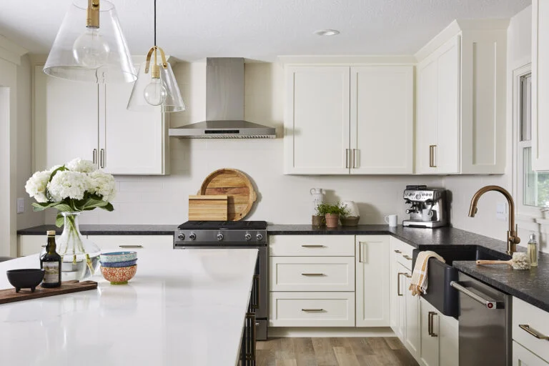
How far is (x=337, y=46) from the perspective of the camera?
4.06 m

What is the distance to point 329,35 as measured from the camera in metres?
3.76

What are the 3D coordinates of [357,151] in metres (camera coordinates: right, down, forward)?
(0.70, -0.27, 4.35)

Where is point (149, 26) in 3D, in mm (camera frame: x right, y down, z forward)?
(-868, -1086, 3562)

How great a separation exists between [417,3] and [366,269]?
209 centimetres

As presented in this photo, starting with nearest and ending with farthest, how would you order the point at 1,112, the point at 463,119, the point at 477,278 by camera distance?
the point at 477,278
the point at 463,119
the point at 1,112

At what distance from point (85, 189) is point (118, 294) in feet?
1.52

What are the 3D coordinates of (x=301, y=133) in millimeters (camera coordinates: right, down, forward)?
(228, -423, 4359)

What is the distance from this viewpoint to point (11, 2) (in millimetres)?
3053

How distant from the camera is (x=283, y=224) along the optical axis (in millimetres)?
4707

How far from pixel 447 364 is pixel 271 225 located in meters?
2.14

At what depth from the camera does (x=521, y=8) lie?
3158mm

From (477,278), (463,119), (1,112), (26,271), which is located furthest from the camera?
(1,112)

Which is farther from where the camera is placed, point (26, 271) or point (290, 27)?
point (290, 27)

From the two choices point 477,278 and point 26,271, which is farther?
point 477,278

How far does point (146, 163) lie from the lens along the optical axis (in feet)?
14.4

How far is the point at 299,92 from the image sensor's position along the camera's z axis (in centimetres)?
435

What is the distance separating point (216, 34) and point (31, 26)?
127 centimetres

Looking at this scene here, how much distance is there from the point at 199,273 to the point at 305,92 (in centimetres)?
244

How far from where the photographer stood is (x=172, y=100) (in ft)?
7.55

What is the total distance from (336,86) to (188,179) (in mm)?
1575

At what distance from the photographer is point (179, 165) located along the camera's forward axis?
15.4 ft

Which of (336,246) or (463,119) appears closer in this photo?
(463,119)
